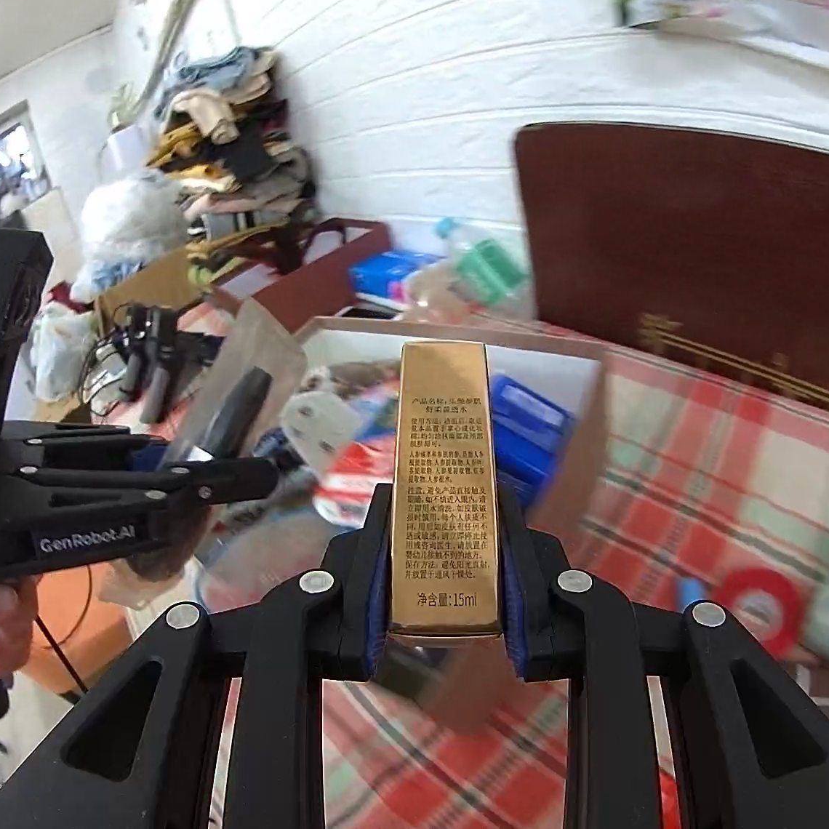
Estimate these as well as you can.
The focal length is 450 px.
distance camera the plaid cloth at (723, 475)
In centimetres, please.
31 cm.
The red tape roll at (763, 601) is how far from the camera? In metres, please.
0.21 m.
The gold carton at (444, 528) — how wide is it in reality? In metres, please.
0.02 m.
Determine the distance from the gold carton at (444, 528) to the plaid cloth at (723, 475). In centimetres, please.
32 cm.
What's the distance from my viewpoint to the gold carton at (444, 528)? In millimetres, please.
95 mm.
